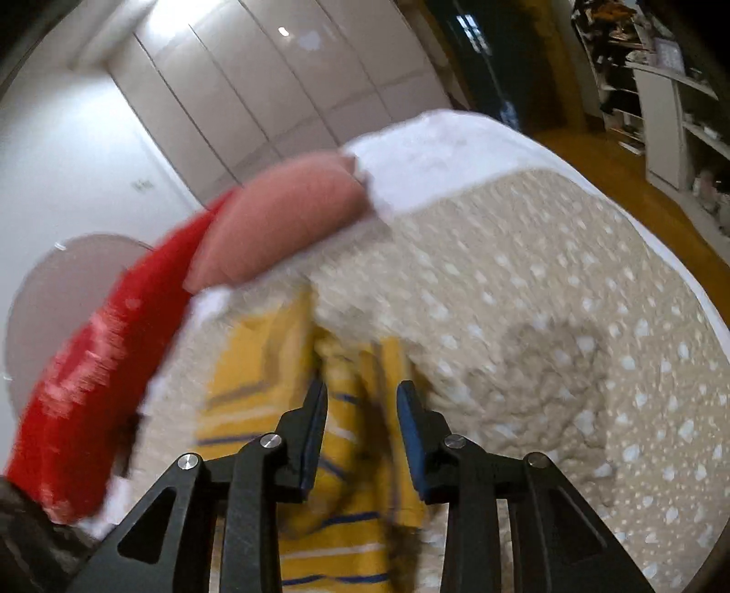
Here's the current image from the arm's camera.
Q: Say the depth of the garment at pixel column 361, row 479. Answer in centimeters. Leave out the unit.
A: 14.6
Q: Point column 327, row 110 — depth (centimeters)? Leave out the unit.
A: 158.2
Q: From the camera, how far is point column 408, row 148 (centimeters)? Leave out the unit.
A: 72.1
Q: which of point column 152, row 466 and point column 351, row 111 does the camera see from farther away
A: point column 351, row 111
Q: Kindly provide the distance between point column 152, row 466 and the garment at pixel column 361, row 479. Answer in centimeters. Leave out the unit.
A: 42.5
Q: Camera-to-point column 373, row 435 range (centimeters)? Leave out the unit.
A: 17.5
